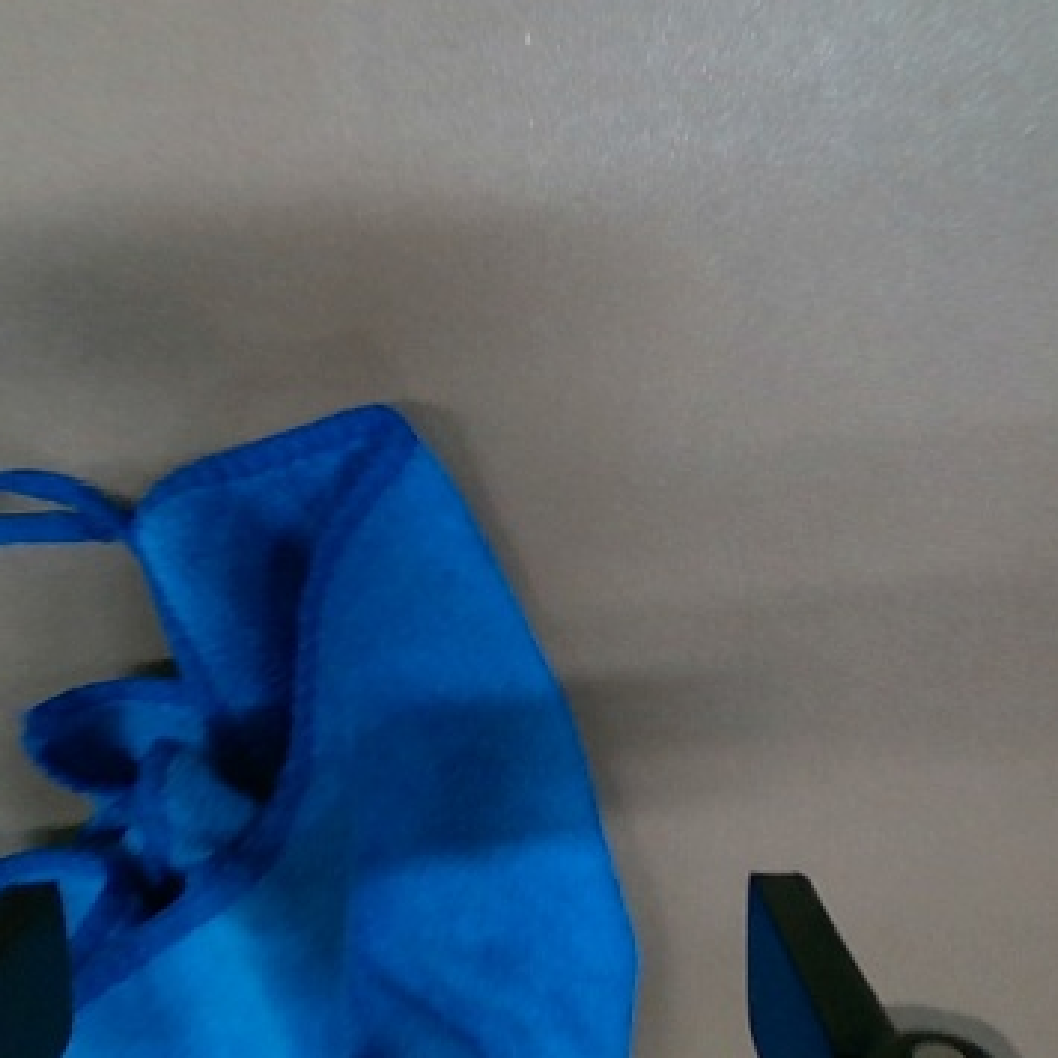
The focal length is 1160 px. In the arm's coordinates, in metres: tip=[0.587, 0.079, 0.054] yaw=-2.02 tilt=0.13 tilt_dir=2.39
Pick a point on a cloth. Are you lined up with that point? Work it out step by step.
Cloth: at (388, 865)
Spot straight below the gripper: (429, 753)
Error right in the image ≈ -0.008 m
Error up in the image ≈ -0.020 m
Image right, in the arm's axes = (cos(yaw), sin(yaw)) = (cos(-2.02), sin(-2.02)) = (-0.434, -0.901)
Image up, in the arm's axes = (-sin(yaw), cos(yaw)) = (0.901, -0.434)
Move = error right × image right + error up × image up = -0.008 × (-0.434, -0.901) + (-0.020) × (0.901, -0.434) = (-0.015, 0.016) m
Target = tip + move = (0.587, 0.079) + (-0.015, 0.016) = (0.572, 0.095) m
Length of the move = √((-0.015)² + 0.016²) = 0.022 m
Lined up (within 0.02 m)? 0.022 ≥ 0.02, so no
